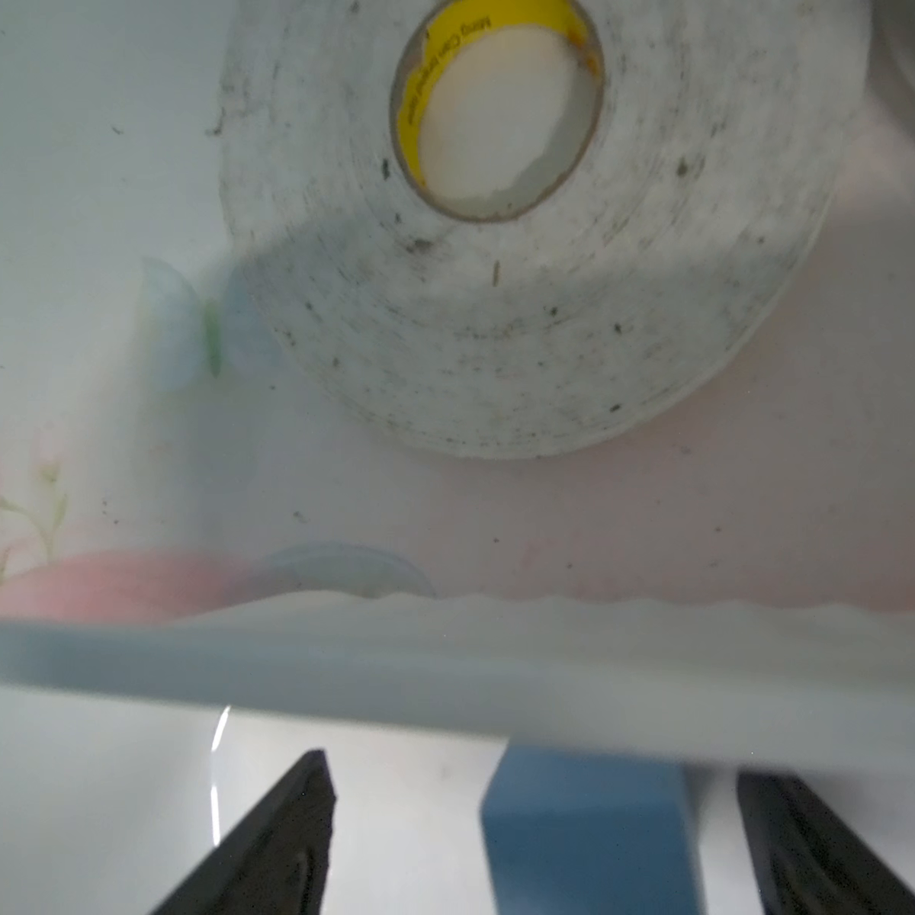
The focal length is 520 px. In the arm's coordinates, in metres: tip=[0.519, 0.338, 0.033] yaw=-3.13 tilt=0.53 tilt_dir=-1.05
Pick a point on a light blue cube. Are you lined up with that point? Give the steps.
Light blue cube: pixel (589, 831)
Spot straight below the gripper: (526, 768)
Gap right in the picture ≈ 0.014 m
Gap up in the picture ≈ 0.004 m
Picture right, in the arm's axes = (cos(yaw), sin(yaw)) = (cos(-3.13), sin(-3.13)) = (-1.000, -0.012)
Picture up, in the arm's axes = (-sin(yaw), cos(yaw)) = (0.012, -1.000)
Move = gap right * picture right + gap up * picture up = 0.014 * (-1.000, -0.012) + 0.004 * (0.012, -1.000) = (-0.014, -0.004) m
Target = tip + move = (0.519, 0.338) + (-0.014, -0.004) = (0.505, 0.334) m
Distance to move = sqrt((-0.014)^2 + (-0.004)^2) = 0.015 m
Lined up (within 0.02 m)? 0.015 < 0.02, so yes
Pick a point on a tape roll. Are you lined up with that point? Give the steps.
Tape roll: pixel (521, 223)
Spot straight below the gripper: (526, 768)
Gap right in the picture ≈ -0.003 m
Gap up in the picture ≈ 0.096 m
Picture right, in the arm's axes = (cos(yaw), sin(yaw)) = (cos(-3.13), sin(-3.13)) = (-1.000, -0.012)
Picture up, in the arm's axes = (-sin(yaw), cos(yaw)) = (0.012, -1.000)
Move = gap right * picture right + gap up * picture up = -0.003 * (-1.000, -0.012) + 0.096 * (0.012, -1.000) = (0.004, -0.096) m
Target = tip + move = (0.519, 0.338) + (0.004, -0.096) = (0.523, 0.242) m
Distance to move = sqrt(0.004^2 + (-0.096)^2) = 0.096 m
Lined up (within 0.02 m)? 0.096 >= 0.02, so no
